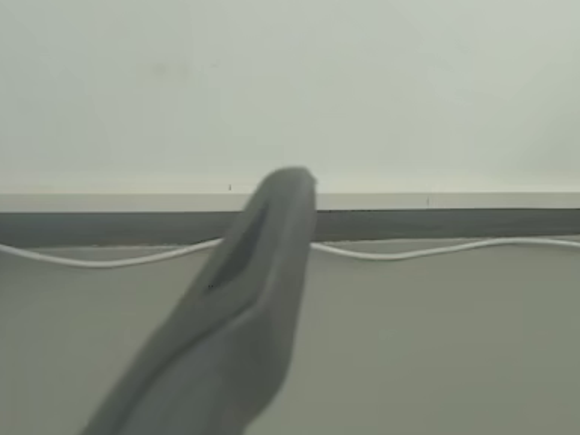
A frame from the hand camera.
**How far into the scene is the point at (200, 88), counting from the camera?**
roughly 732 millimetres

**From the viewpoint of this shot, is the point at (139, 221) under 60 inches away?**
yes

